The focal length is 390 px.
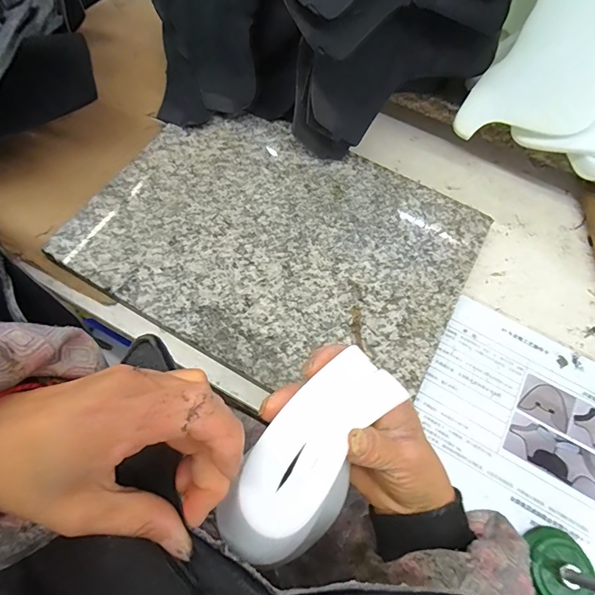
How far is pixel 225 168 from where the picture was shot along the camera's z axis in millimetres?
456

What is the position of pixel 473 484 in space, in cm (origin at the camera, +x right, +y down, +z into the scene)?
(16.0, 17.0, 35.4)

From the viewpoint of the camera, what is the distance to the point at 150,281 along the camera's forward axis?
0.391m

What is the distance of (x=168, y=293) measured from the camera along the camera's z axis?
0.387 metres

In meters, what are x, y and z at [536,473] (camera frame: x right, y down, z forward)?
(0.222, 0.163, 0.361)

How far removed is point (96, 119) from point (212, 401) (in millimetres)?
499

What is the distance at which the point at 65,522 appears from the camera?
15.6 centimetres

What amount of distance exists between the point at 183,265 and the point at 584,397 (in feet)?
1.394

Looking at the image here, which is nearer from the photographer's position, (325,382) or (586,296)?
(325,382)

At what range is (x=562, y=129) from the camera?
1.392 feet

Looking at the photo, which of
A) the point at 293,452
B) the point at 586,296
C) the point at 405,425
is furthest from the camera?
the point at 586,296

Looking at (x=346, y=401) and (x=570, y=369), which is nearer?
(x=346, y=401)

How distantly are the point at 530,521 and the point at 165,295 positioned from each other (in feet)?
1.288

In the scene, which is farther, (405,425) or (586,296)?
(586,296)

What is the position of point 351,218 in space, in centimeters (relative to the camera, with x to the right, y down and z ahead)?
(6.1, -8.8, 43.7)

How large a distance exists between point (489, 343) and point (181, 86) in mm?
478

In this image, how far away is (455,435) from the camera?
14.66 inches

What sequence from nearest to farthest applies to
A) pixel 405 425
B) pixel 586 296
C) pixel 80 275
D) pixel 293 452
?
pixel 293 452, pixel 405 425, pixel 80 275, pixel 586 296

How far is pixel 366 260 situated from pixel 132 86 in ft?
1.295

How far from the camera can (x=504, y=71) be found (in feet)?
1.386

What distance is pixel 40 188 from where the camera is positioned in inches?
18.24

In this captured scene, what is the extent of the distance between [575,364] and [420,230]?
21.2 cm

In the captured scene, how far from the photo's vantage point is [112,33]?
22.00 inches
